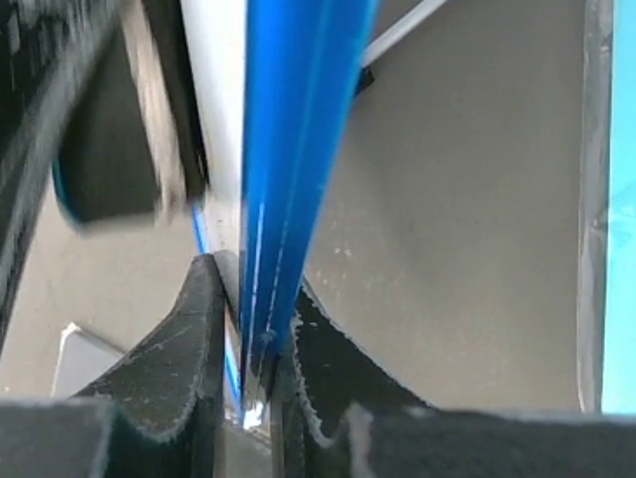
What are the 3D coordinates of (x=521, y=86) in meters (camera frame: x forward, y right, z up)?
(0.190, 0.056, 0.042)

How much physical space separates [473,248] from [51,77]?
143 mm

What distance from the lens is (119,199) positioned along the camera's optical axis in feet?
0.332

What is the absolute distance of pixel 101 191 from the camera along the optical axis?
10.0 centimetres

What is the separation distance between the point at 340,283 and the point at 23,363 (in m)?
0.191

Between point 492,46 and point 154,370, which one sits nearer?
point 154,370

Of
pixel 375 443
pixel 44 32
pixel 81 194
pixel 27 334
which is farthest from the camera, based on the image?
pixel 27 334

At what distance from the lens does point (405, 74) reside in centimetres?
21.0

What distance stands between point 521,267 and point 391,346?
49mm

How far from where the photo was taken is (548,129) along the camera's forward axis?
187 mm

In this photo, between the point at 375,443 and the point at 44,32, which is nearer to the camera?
the point at 375,443

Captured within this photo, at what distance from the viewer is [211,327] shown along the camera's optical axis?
104 millimetres

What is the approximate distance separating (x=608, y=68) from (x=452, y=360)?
0.300 ft

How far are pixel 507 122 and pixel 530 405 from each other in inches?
3.06

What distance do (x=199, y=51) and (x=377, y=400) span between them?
48 millimetres

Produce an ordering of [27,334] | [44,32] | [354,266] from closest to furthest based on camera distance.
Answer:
1. [44,32]
2. [354,266]
3. [27,334]

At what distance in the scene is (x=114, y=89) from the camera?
3.55 inches

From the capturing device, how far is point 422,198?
0.209m

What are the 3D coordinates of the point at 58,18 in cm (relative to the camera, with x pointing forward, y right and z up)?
(7.8, -3.1, 2.6)

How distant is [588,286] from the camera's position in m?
0.183

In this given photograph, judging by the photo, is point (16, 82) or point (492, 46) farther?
point (492, 46)

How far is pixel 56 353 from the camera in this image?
0.316 m

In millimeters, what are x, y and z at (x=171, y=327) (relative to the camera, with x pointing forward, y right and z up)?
(104, -22, -13)
